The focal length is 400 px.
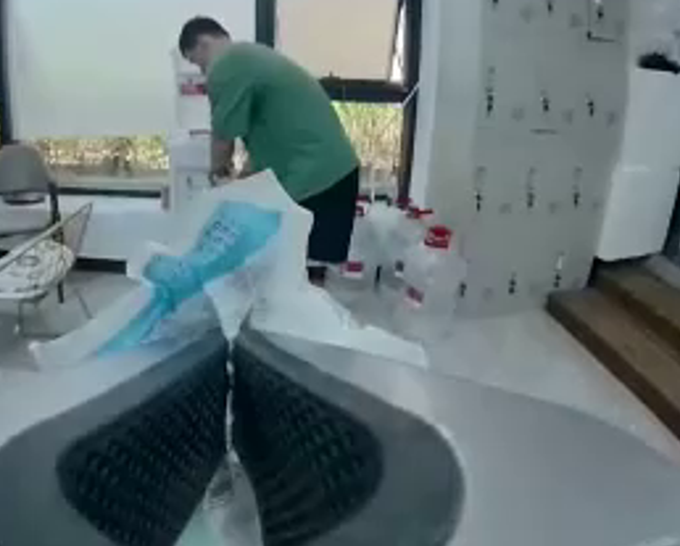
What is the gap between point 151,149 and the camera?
2312 millimetres

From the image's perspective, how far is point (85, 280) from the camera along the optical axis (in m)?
2.204

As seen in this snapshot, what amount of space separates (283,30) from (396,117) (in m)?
0.963

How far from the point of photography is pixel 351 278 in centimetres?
234.4

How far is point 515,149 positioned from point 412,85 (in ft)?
2.854

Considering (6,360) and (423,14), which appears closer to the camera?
(6,360)

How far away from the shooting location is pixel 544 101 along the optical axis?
1.851 meters

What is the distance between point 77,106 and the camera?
205.6cm

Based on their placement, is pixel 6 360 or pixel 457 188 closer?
pixel 6 360

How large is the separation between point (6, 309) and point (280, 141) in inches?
71.44

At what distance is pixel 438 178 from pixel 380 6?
3.805 feet

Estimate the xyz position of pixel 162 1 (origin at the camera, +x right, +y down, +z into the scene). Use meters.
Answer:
(-1.044, -1.628, 1.856)

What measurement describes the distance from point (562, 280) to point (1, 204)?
3.483 m

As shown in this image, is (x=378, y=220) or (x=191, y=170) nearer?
(x=191, y=170)

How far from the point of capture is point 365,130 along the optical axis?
2583mm

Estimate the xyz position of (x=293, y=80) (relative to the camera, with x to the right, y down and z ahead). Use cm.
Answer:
(-14.1, -66.8, 128.6)

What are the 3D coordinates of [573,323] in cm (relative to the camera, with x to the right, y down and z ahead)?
(130.8, 33.6, 230.1)

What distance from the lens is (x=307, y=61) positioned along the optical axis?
2.277 m

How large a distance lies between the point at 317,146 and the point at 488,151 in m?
0.998

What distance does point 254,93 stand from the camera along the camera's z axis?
1.270m

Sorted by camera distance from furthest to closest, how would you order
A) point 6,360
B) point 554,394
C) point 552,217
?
point 552,217, point 554,394, point 6,360

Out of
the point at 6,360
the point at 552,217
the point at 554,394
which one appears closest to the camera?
the point at 6,360

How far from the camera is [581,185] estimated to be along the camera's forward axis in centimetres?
214.0
